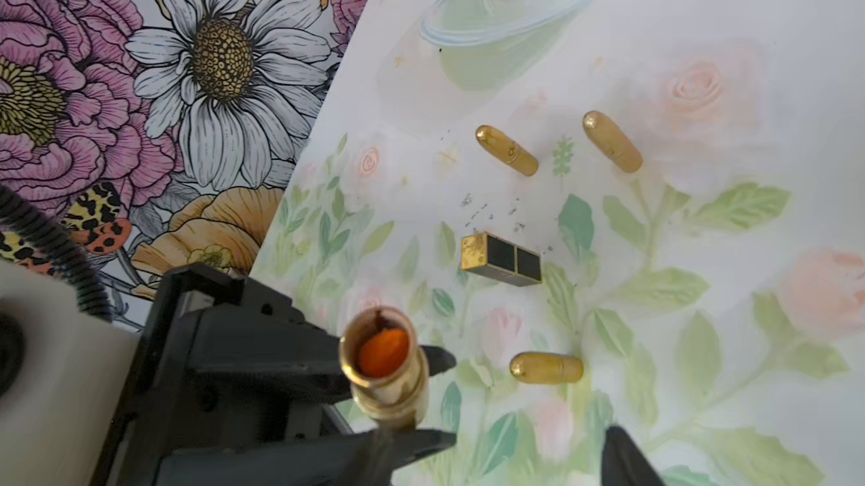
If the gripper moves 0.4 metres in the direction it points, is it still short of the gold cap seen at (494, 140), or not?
No.

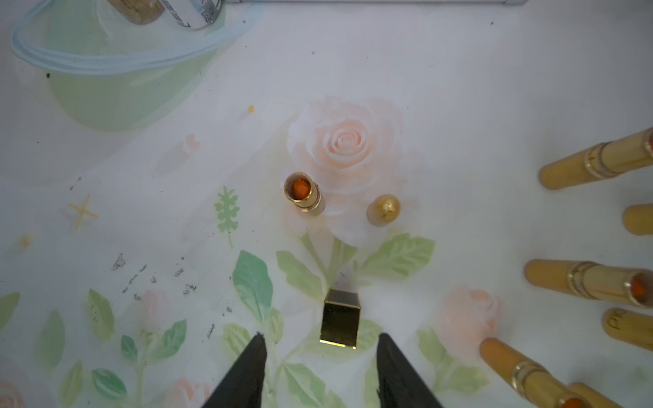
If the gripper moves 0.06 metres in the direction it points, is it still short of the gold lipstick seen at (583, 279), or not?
No.

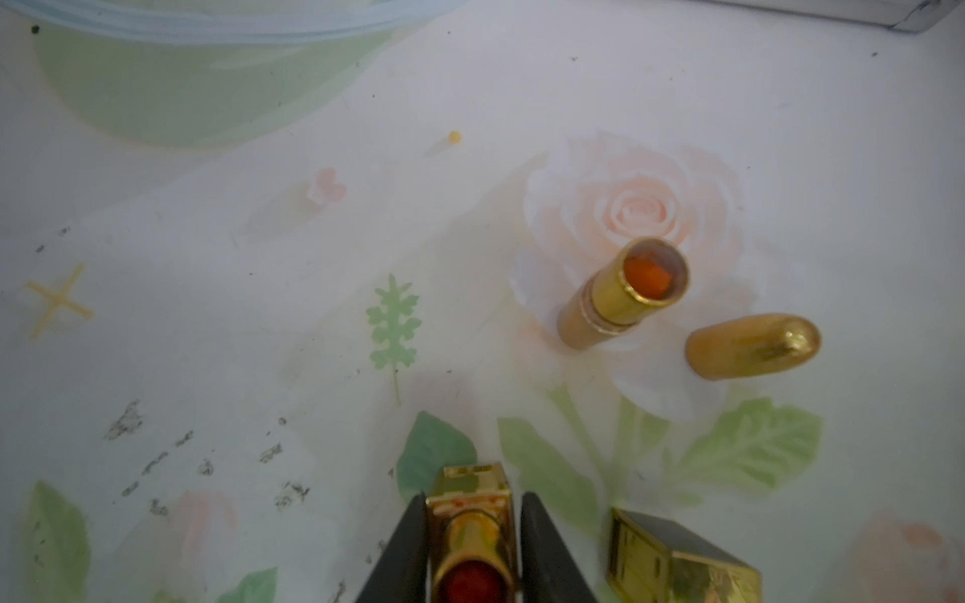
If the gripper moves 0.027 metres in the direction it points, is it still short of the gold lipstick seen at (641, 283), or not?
No.

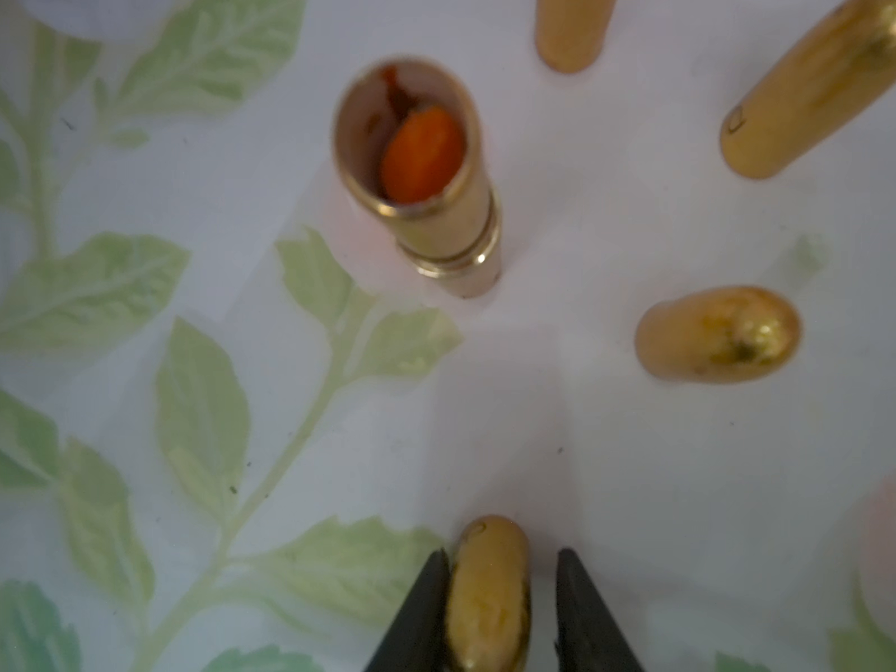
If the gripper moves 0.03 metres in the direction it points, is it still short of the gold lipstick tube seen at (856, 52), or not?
No.

